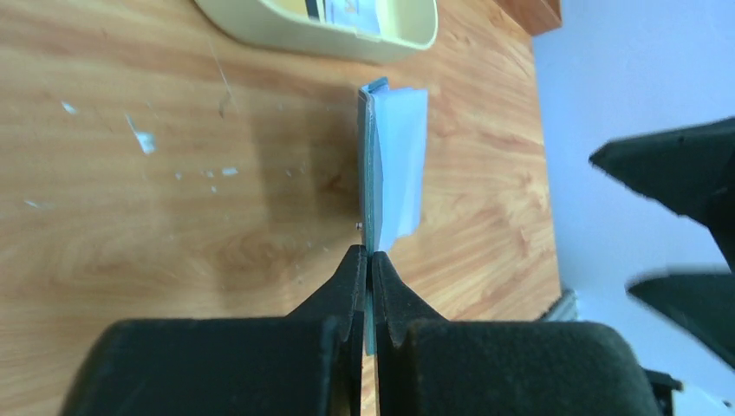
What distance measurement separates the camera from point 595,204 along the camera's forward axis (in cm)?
67.7

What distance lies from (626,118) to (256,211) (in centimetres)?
67.2

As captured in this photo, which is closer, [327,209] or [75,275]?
[75,275]

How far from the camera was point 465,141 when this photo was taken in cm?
41.4

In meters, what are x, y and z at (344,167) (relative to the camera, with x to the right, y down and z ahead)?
(-0.021, -0.031, 0.263)

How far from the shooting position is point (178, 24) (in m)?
0.18

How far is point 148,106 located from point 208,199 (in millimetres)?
50

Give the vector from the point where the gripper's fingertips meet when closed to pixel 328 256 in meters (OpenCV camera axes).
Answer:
(-0.029, 0.011, 0.096)

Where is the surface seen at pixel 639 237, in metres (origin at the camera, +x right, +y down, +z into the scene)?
(0.459, 0.046, 0.641)

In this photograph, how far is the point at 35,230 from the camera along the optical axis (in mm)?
136

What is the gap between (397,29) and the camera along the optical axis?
30.6cm

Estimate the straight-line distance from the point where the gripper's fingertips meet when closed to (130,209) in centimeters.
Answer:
10.7

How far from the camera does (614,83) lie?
0.64 metres

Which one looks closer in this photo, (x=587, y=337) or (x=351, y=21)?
(x=587, y=337)

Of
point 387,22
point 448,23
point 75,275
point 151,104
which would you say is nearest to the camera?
point 75,275

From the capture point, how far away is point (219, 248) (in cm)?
19.0

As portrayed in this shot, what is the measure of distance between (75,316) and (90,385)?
0.485 feet

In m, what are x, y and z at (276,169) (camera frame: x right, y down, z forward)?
(-0.058, -0.025, 0.220)

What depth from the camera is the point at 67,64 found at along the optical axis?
0.485 feet

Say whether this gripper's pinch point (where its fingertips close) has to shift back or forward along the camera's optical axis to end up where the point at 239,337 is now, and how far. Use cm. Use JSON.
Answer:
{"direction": "back", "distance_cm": 11.6}

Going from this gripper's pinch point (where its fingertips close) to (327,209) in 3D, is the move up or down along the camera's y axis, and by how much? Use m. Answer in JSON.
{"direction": "up", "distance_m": 0.020}

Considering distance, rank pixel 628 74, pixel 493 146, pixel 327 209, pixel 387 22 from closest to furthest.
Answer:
pixel 327 209 < pixel 387 22 < pixel 493 146 < pixel 628 74

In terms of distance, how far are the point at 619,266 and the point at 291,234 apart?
664 mm

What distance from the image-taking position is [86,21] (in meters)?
0.15

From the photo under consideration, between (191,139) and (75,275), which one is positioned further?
(191,139)

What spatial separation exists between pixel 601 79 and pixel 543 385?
2.514 ft

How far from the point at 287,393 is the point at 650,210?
76.0 cm
